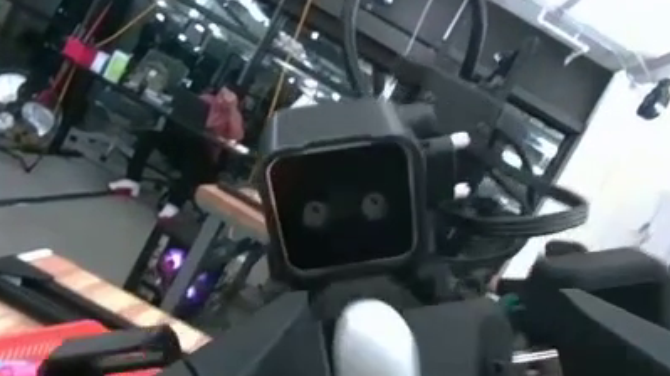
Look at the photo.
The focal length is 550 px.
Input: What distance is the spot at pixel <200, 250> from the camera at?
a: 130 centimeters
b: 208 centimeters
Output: b: 208 centimeters
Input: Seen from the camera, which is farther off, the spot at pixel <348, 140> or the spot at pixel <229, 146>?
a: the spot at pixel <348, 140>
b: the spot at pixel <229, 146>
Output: b: the spot at pixel <229, 146>
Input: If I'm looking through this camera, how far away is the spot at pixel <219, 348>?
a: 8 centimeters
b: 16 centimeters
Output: a: 8 centimeters
